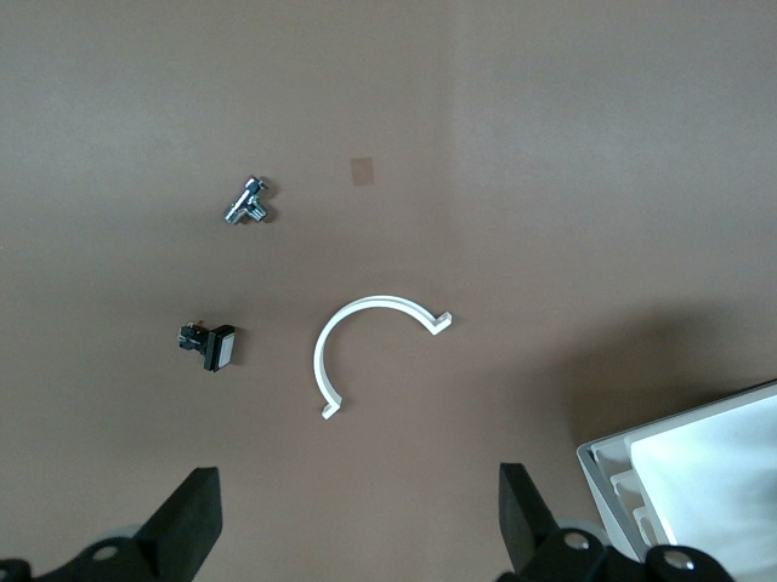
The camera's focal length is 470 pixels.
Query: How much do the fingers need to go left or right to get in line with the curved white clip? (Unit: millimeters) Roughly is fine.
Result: 59 to the right
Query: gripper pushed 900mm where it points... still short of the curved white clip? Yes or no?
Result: no
